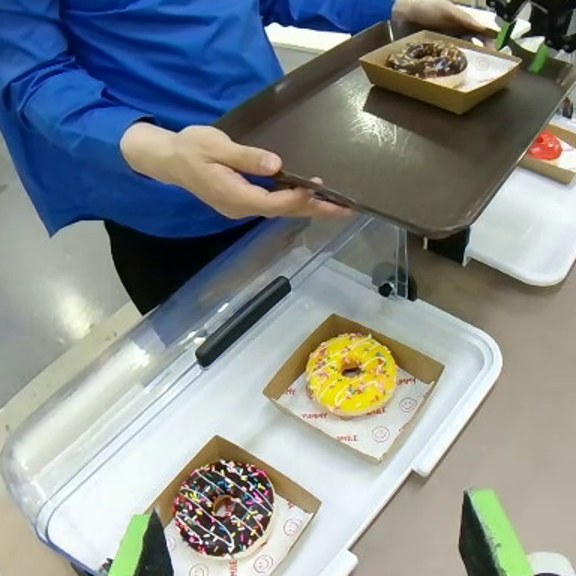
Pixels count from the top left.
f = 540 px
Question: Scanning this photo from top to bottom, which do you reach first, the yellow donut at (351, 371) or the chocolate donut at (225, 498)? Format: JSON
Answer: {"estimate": "the yellow donut"}

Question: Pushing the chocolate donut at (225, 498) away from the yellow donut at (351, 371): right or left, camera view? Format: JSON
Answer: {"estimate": "left"}

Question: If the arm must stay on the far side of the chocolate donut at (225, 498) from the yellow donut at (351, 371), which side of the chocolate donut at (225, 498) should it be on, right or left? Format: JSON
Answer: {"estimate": "left"}

